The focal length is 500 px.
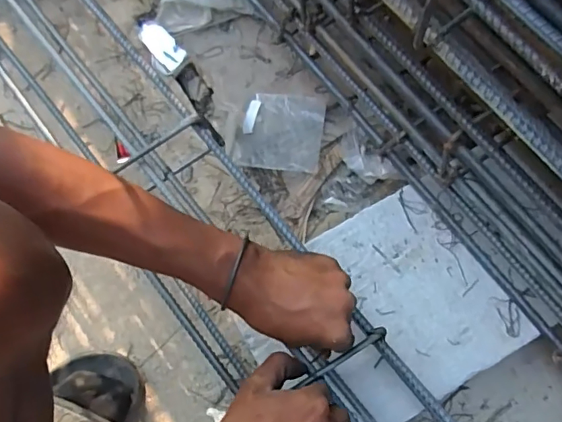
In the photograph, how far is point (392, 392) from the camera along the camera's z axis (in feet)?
1.540

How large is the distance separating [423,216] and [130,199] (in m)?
0.320

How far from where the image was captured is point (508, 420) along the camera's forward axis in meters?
0.537

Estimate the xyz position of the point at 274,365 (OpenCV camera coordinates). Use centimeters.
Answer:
(-0.6, 12.0, 38.2)

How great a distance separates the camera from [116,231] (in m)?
0.335

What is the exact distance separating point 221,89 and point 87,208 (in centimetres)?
33.2

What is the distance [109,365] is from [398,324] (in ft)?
1.015

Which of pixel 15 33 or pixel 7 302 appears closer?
pixel 7 302

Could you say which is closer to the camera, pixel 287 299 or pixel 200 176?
pixel 287 299

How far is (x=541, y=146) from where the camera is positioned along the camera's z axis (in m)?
0.327

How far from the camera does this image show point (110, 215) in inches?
13.05

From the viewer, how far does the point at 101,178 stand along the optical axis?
1.111 ft

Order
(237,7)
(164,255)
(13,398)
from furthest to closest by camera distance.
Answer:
1. (237,7)
2. (164,255)
3. (13,398)

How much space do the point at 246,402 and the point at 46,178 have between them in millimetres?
204

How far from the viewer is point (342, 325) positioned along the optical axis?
37.0cm

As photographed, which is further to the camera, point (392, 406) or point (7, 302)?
point (392, 406)

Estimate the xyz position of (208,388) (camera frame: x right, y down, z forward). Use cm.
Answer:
(-8.1, 19.6, 54.0)

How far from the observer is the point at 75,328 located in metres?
0.559

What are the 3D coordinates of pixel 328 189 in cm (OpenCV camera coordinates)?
(5.8, -2.6, 62.4)

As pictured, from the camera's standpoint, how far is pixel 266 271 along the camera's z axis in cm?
37.8

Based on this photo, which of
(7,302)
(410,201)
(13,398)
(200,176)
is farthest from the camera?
(200,176)

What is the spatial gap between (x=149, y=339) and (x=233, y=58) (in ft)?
1.262

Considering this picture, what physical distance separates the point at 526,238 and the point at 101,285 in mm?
451
